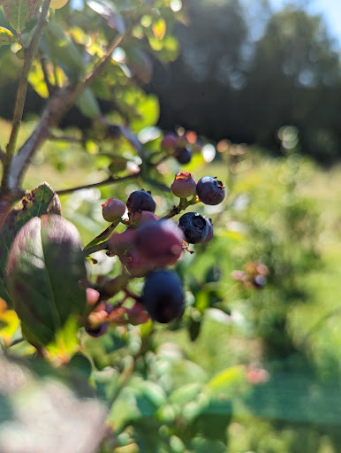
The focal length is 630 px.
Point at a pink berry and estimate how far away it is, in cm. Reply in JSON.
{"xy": [160, 242], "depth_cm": 15.4}
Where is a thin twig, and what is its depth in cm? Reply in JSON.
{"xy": [98, 184], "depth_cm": 26.4}
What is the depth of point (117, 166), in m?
0.308
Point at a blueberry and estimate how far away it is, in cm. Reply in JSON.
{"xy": [163, 295], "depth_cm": 15.9}
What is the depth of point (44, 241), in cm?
15.5
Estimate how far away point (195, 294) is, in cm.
32.4
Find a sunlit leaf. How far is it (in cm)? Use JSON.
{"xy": [47, 281], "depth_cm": 15.2}
